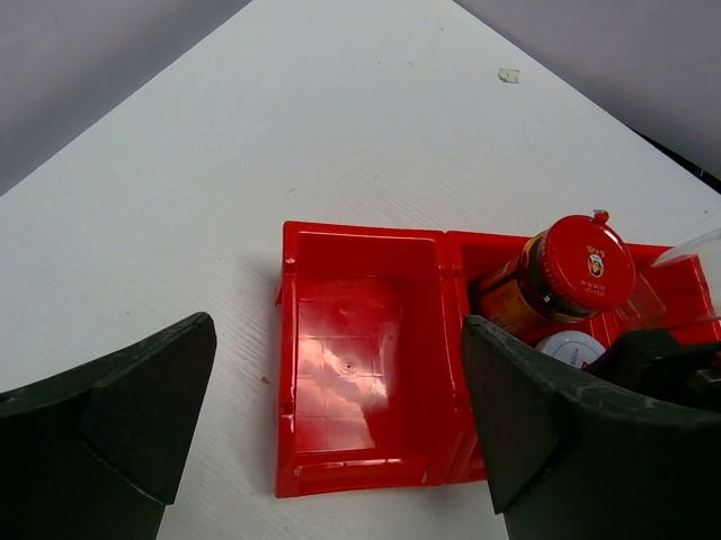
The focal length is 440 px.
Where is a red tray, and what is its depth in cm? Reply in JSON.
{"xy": [374, 404], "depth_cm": 34.9}
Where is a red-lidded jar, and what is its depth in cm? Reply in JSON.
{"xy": [571, 272], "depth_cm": 26.9}
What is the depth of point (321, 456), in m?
0.31
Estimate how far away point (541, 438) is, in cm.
8.5
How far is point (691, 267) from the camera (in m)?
0.37
